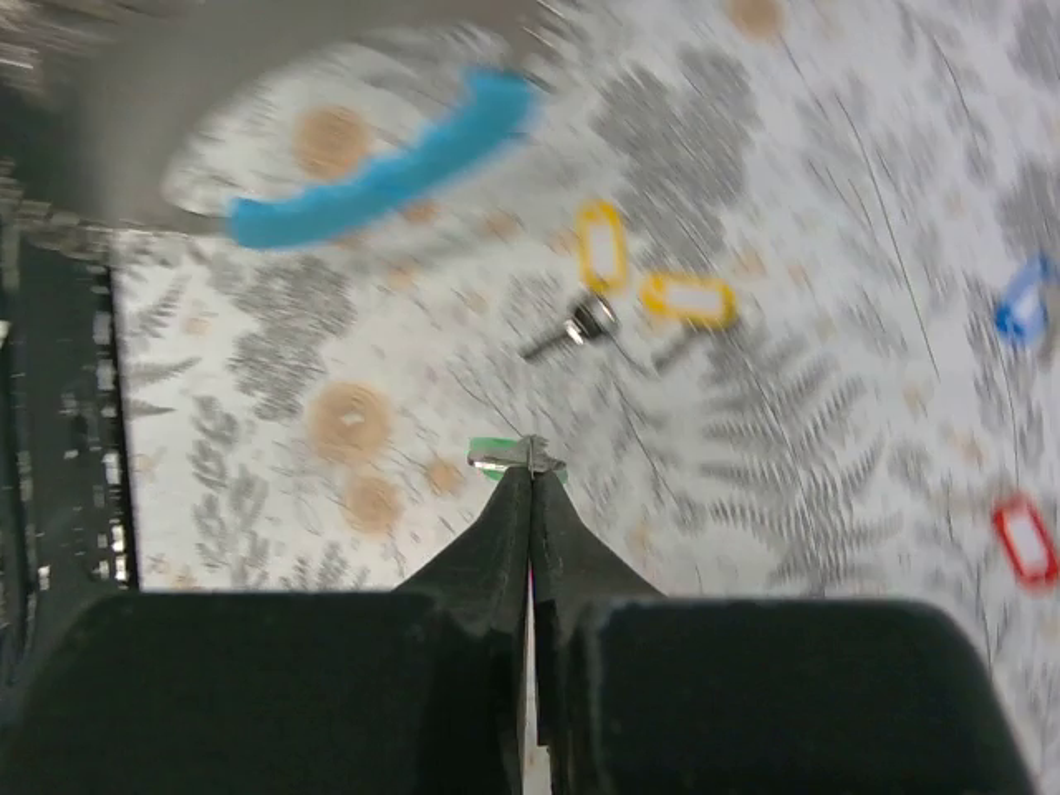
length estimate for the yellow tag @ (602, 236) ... 47 mm
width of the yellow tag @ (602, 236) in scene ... 25 mm
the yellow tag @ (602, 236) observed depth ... 335 mm
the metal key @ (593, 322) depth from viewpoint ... 332 mm
